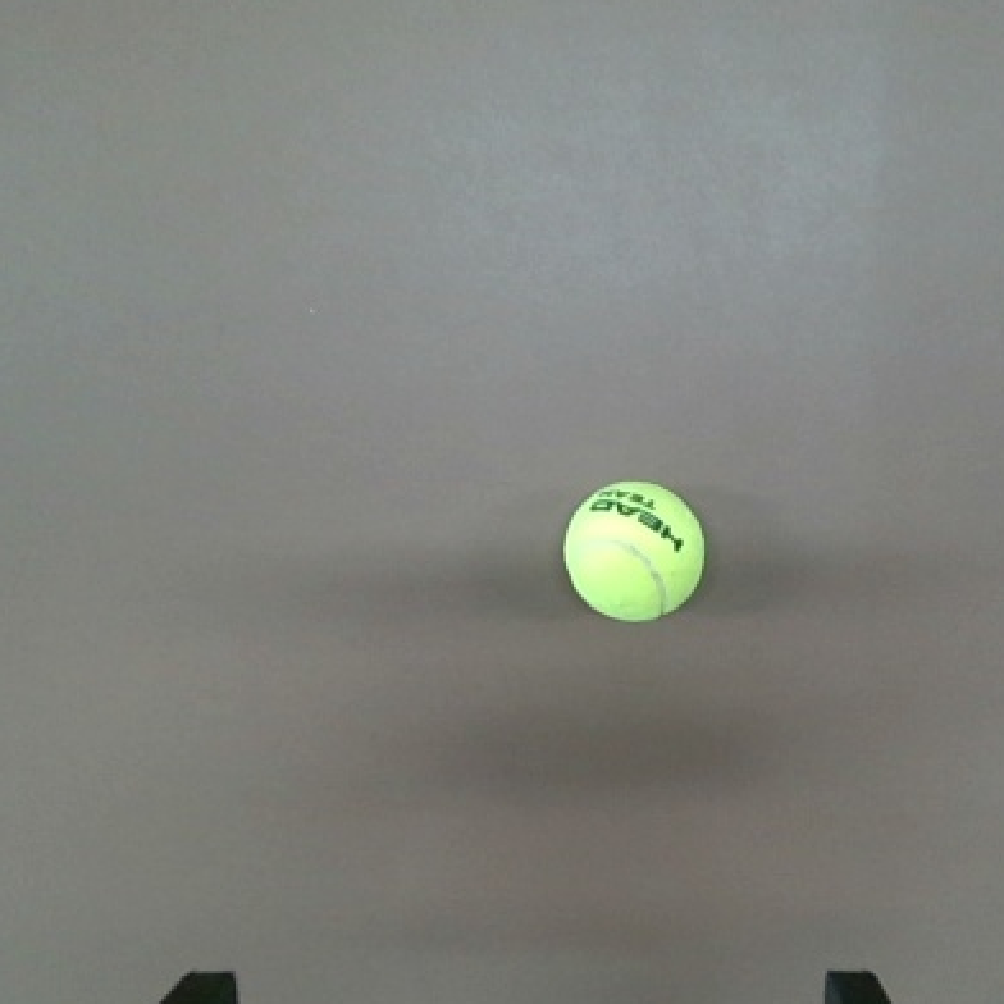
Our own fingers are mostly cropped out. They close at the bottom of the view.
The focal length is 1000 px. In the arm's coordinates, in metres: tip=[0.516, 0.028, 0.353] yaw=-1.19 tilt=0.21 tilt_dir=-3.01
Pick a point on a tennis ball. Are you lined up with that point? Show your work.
Tennis ball: pixel (631, 536)
Going straight down, the gripper lands at: (606, 562)
Offset right in the picture ≈ 0.011 m
Offset up in the picture ≈ 0.012 m
Picture right, in the arm's axes = (cos(yaw), sin(yaw)) = (cos(-1.19), sin(-1.19)) = (0.372, -0.928)
Picture up, in the arm's axes = (-sin(yaw), cos(yaw)) = (0.928, 0.372)
Move = offset right × picture right + offset up × picture up = 0.011 × (0.372, -0.928) + 0.012 × (0.928, 0.372) = (0.015, -0.006) m
Target = tip + move = (0.516, 0.028) + (0.015, -0.006) = (0.531, 0.022) m
Distance to move = √(0.015² + (-0.006)²) = 0.016 m
Lined up (within 0.02 m)? 0.016 < 0.02, so yes
